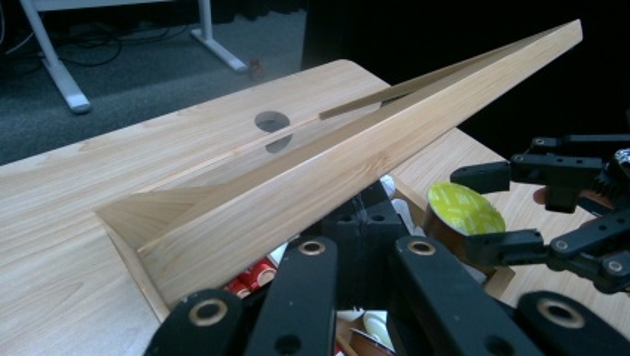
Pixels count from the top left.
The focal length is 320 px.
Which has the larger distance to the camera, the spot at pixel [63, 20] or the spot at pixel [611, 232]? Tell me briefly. The spot at pixel [63, 20] is further.
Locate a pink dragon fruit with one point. There isn't a pink dragon fruit in this view.
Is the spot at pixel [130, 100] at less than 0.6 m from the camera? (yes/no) No
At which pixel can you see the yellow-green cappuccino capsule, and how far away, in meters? [464, 208], 0.208 m
